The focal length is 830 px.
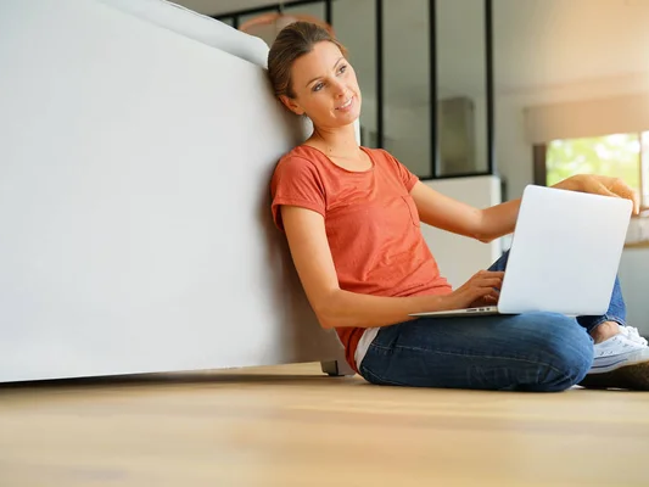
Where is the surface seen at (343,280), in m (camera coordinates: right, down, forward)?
(0.04, 0.08, 1.69)

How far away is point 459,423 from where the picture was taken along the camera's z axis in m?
0.99

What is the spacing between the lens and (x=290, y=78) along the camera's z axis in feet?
5.91

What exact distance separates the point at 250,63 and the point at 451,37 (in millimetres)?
4815

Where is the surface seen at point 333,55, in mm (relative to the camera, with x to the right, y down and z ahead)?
(19, -411, 1808)

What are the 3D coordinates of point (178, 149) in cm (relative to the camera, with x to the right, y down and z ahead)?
(-28, -18, 160)

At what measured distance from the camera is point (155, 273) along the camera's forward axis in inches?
60.7

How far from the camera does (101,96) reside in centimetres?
146

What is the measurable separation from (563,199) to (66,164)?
2.82ft

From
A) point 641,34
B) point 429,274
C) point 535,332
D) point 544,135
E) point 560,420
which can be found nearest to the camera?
point 560,420

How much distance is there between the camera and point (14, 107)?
4.35 ft

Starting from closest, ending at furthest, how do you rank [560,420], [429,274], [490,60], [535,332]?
1. [560,420]
2. [535,332]
3. [429,274]
4. [490,60]

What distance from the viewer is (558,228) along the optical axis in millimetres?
1462

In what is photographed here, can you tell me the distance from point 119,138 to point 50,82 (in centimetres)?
16

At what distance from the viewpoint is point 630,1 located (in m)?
5.81

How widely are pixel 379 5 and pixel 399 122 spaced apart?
2.13 m

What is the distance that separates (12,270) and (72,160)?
215 mm

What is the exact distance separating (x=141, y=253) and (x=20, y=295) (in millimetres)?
254

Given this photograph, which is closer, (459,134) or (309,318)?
(309,318)

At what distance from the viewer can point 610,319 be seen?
1645 mm

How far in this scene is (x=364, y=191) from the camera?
5.79 ft

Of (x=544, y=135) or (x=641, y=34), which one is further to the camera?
(x=544, y=135)
